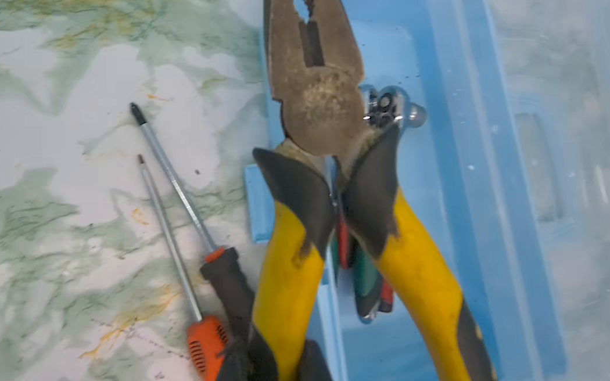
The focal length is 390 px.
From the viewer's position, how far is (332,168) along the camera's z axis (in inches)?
3.53

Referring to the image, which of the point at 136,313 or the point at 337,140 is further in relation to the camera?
the point at 136,313

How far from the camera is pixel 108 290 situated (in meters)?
0.22

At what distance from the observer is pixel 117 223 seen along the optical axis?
22.9cm

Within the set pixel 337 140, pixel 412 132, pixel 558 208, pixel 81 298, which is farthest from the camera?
pixel 558 208

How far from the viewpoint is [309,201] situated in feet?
0.28

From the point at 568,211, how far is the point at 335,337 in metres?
0.29

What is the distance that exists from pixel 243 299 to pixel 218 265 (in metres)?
0.02

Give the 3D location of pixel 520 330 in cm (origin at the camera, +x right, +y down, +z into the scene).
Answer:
(11.3, 6.8, 22.9)

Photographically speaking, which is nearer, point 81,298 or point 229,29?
point 81,298

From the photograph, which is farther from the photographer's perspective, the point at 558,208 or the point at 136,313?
the point at 558,208

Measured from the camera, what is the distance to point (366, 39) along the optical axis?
0.31 metres

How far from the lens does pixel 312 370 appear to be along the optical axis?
86 millimetres

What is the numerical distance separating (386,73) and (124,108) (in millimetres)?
202

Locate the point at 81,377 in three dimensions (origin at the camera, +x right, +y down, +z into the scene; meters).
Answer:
(-0.122, 0.094, 0.216)

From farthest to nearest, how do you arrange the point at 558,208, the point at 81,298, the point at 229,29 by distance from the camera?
the point at 558,208
the point at 229,29
the point at 81,298

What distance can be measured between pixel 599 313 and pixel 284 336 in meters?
0.40

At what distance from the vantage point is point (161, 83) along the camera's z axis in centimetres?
24.5

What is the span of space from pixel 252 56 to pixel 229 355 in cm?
22.3

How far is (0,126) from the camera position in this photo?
20.7cm

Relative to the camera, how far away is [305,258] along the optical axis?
8.6 centimetres

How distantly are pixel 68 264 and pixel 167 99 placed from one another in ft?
0.36

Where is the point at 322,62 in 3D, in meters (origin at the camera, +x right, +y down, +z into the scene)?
(0.004, -0.026, 0.083)
